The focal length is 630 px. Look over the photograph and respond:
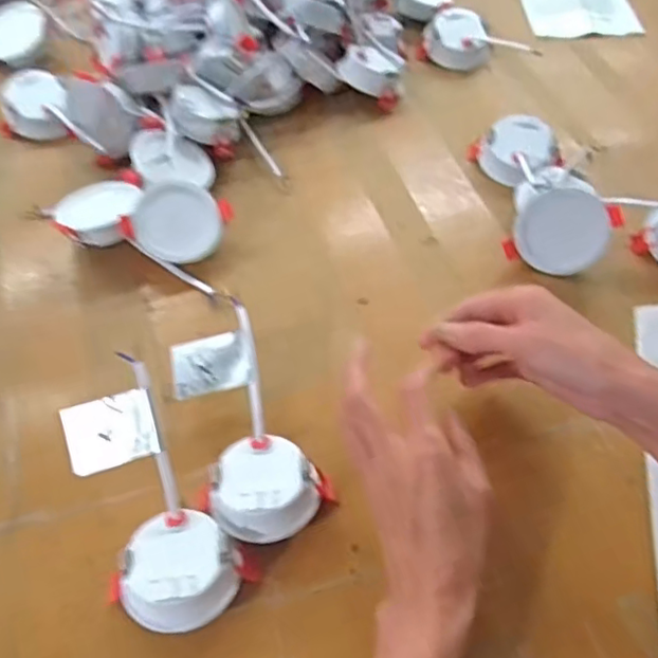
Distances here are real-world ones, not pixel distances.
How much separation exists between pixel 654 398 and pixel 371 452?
161 mm

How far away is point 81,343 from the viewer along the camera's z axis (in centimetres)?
50.7

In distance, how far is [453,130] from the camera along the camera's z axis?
657 millimetres

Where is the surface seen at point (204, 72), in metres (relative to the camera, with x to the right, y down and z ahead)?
(-0.122, -0.253, 0.623)

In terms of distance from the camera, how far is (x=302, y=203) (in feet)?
1.920

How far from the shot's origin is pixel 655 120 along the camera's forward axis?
67.3 centimetres

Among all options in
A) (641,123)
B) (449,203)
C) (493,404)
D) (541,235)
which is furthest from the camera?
(641,123)

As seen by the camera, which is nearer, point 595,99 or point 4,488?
point 4,488

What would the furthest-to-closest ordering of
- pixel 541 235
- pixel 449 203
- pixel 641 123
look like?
pixel 641 123 → pixel 449 203 → pixel 541 235

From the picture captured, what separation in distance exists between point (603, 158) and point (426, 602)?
49.7 centimetres

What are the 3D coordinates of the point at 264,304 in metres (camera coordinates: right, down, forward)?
(-0.053, -0.020, 0.519)

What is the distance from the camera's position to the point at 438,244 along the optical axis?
55.7 cm

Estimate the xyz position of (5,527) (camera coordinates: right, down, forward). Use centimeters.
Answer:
(-21.1, 13.0, 41.4)

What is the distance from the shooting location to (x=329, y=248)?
21.81 inches

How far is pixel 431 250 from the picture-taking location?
553 mm

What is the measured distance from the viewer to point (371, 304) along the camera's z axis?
0.512m

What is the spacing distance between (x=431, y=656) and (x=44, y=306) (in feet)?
1.301

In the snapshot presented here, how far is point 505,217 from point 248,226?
230mm

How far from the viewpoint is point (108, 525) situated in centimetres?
41.7

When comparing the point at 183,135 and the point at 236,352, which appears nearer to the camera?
the point at 236,352

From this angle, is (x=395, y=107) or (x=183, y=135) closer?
(x=183, y=135)

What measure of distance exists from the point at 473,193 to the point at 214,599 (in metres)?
0.417

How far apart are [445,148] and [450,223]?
10.8 centimetres
